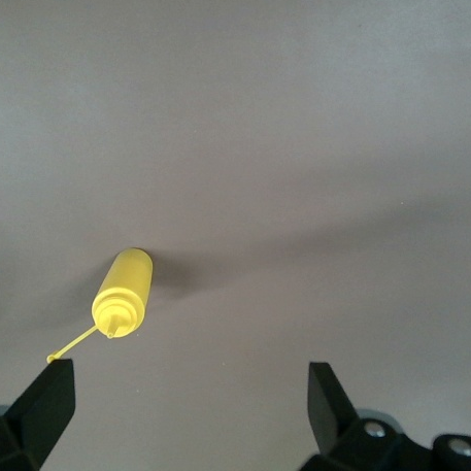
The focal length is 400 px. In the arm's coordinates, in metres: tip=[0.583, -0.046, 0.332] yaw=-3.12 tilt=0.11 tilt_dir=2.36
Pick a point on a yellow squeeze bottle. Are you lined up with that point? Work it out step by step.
Yellow squeeze bottle: at (121, 300)
Spot straight below the gripper: (189, 222)
Error right in the picture ≈ -0.062 m
Error up in the picture ≈ -0.043 m
Picture right, in the arm's axes = (cos(yaw), sin(yaw)) = (cos(-3.12), sin(-3.12)) = (-1.000, -0.022)
Picture up, in the arm's axes = (-sin(yaw), cos(yaw)) = (0.022, -1.000)
Move = error right × picture right + error up × picture up = -0.062 × (-1.000, -0.022) + (-0.043) × (0.022, -1.000) = (0.061, 0.044) m
Goal = tip + move = (0.583, -0.046) + (0.061, 0.044) = (0.644, -0.002) m
Length of the move = √(0.061² + 0.044²) = 0.075 m
Lined up (within 0.02 m)? 0.075 ≥ 0.02, so no
